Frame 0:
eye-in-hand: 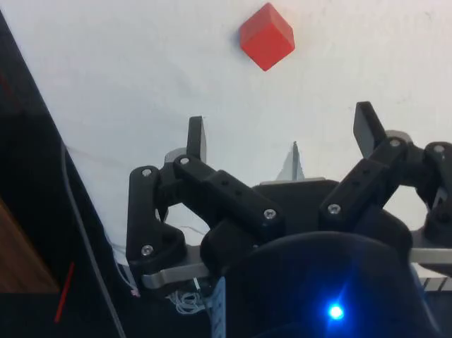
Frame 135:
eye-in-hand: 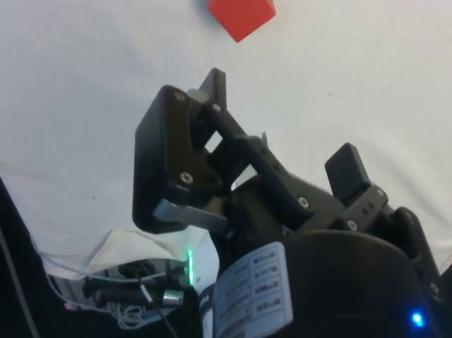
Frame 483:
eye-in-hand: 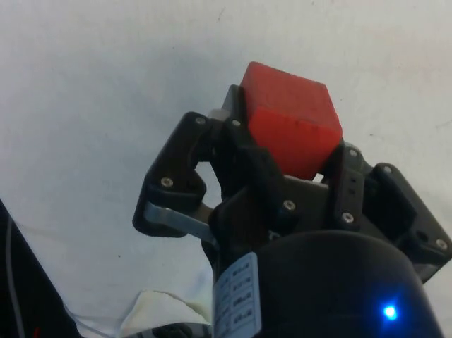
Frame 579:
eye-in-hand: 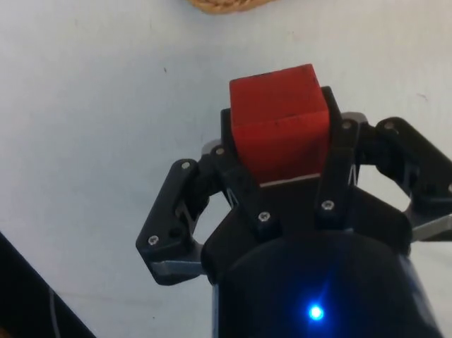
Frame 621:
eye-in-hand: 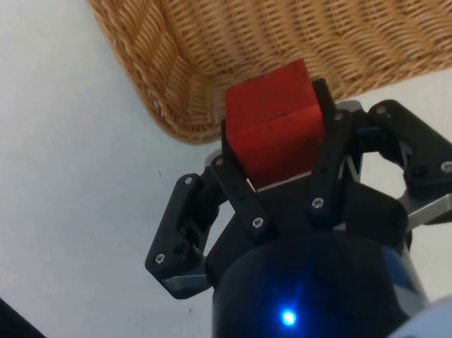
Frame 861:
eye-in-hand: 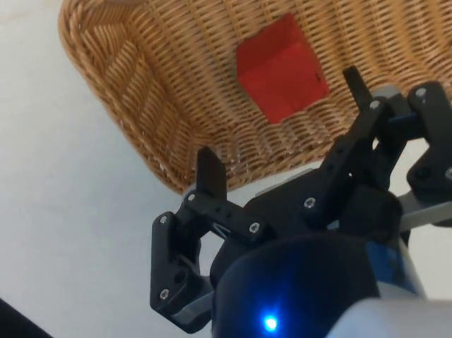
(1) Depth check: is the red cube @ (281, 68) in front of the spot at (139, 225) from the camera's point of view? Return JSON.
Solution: {"result": true}
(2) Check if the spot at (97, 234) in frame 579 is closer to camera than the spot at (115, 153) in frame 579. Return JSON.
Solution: {"result": false}
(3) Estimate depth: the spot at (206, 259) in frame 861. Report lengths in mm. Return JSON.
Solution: {"result_mm": 545}
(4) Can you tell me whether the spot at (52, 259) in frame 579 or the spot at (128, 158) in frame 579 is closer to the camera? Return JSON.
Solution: {"result": "spot at (128, 158) in frame 579"}
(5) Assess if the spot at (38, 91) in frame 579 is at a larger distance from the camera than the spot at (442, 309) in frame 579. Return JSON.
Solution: {"result": false}
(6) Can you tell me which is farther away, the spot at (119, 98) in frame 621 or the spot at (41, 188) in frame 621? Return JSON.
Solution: {"result": "spot at (41, 188) in frame 621"}
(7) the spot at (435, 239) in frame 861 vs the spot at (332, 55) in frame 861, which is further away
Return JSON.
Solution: {"result": "spot at (435, 239) in frame 861"}
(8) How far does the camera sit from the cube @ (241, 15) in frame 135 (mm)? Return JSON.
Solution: {"result_mm": 418}
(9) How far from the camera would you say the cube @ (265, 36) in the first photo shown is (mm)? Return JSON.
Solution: {"result_mm": 510}
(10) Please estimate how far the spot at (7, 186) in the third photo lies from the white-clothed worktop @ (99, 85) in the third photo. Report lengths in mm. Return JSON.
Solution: {"result_mm": 205}
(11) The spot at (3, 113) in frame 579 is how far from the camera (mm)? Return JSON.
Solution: {"result_mm": 453}
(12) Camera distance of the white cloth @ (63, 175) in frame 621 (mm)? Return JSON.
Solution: {"result_mm": 451}
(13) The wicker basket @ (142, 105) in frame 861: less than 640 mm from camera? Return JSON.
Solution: {"result": true}
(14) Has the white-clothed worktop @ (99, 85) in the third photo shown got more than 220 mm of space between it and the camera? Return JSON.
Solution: {"result": true}
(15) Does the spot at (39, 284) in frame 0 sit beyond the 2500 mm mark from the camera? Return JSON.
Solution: {"result": false}
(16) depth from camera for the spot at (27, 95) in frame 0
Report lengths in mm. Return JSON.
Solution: {"result_mm": 1480}
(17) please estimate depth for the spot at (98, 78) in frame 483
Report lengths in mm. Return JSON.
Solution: {"result_mm": 440}
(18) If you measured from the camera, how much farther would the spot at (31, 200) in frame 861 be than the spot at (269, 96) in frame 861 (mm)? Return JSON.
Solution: {"result_mm": 154}
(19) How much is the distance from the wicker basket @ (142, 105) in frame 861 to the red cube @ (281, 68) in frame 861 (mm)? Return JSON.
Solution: {"result_mm": 117}
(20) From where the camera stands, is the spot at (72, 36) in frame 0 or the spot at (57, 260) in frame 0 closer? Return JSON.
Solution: {"result": "spot at (72, 36) in frame 0"}
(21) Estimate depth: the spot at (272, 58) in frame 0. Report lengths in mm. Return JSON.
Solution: {"result_mm": 531}
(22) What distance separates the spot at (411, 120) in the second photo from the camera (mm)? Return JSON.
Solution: {"result_mm": 597}
